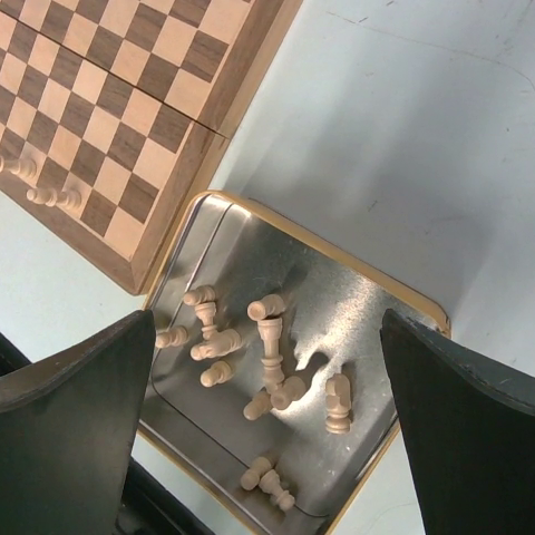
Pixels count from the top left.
Would you say the board at pixel column 33, row 100 is less than 20cm from the gripper's fingertips?
[A] No
[B] Yes
A
